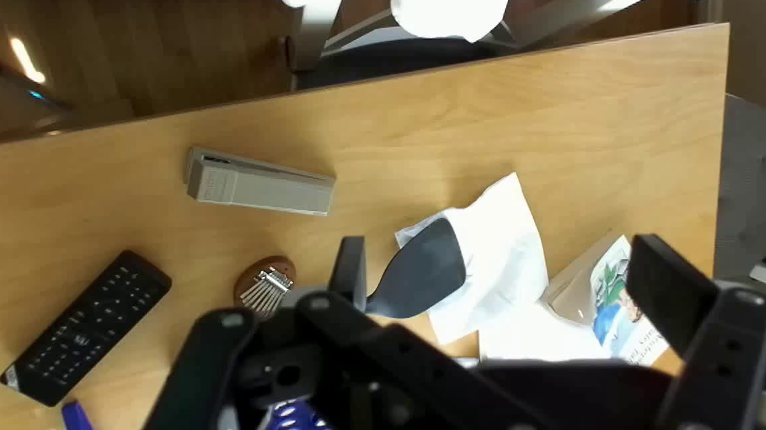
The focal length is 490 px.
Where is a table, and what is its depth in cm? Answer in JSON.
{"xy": [417, 133], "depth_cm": 52.1}
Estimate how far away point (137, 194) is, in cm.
45.7
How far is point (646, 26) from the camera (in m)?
1.52
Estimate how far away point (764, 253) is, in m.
1.28
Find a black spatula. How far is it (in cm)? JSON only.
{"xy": [425, 273], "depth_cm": 55.0}
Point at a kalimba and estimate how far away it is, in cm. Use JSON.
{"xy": [267, 284], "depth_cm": 49.7}
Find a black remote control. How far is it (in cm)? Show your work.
Position in the image: (86, 327)
Opposite edges: (23, 394), (152, 264)
Size in pixels = sqrt((152 - 23)^2 + (394 - 264)^2) = 183 px
Real size: about 16.4 cm
Distance from the camera = focal length * real size / size in pixels = 490 * 16.4 / 183 = 43.9 cm
